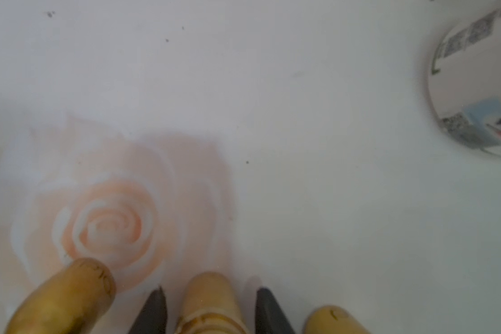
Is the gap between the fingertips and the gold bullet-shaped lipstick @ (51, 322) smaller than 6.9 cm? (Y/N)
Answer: Y
